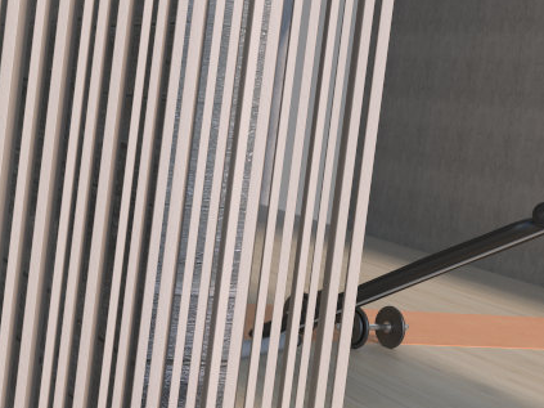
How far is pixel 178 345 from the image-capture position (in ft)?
5.22

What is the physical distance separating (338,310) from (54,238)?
177 cm

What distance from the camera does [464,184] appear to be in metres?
8.29

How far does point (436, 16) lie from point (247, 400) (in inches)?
290

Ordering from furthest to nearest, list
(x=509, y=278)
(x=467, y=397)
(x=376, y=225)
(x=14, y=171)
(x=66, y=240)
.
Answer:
(x=376, y=225)
(x=509, y=278)
(x=467, y=397)
(x=14, y=171)
(x=66, y=240)

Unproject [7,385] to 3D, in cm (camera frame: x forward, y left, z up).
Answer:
(151, 35, -24)

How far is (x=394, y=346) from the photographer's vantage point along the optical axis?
4854 mm

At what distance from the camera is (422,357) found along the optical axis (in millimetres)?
4798

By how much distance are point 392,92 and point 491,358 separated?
4434mm

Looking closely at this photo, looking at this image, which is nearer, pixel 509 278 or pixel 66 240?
pixel 66 240

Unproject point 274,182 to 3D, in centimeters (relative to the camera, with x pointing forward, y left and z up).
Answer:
(163, 0, 3)

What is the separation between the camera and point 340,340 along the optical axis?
5.63 ft

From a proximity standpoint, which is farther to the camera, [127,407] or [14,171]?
[14,171]

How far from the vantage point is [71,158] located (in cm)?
148

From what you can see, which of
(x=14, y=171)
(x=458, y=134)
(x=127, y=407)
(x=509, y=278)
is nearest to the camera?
(x=127, y=407)

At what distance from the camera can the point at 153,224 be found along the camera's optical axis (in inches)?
61.1

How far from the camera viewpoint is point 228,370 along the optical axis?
1.64m

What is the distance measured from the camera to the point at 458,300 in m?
6.49

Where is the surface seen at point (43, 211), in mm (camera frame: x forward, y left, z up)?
(1473, 299, -11)

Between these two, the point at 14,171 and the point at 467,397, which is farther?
the point at 467,397

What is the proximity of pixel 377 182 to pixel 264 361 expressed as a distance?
5.08m

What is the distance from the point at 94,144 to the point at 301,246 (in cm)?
34

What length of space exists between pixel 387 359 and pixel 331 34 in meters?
3.15
